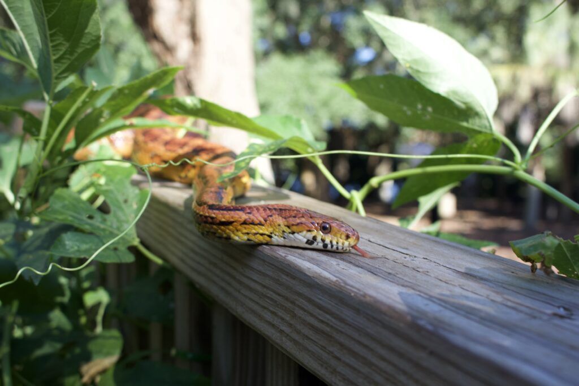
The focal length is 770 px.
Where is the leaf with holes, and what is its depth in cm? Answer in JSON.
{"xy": [96, 218], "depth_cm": 37.9}
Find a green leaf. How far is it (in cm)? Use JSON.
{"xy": [241, 121], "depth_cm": 37.0}
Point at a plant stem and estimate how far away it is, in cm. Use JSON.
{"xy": [37, 160], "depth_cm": 35.7}
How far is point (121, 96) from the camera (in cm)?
36.8
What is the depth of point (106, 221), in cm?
37.8
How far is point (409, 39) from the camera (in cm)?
35.2
